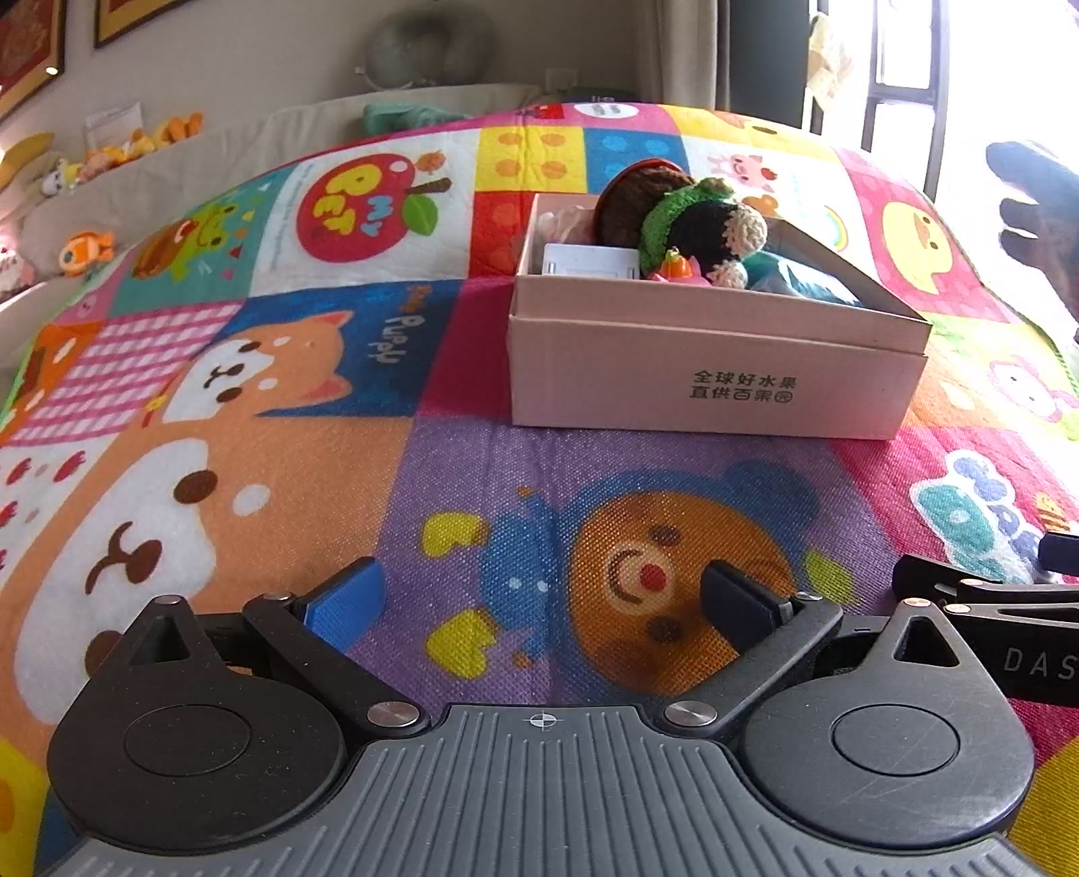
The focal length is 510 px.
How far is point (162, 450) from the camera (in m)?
0.205
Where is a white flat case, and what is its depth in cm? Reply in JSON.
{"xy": [591, 262], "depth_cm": 23.6}
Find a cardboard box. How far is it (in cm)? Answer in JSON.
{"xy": [715, 378], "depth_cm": 20.0}
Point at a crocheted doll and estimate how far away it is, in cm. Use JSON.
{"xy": [702, 226], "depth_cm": 21.6}
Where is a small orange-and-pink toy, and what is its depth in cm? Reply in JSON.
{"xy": [675, 266], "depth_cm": 19.9}
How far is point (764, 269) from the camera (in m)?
0.213
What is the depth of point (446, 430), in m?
0.220
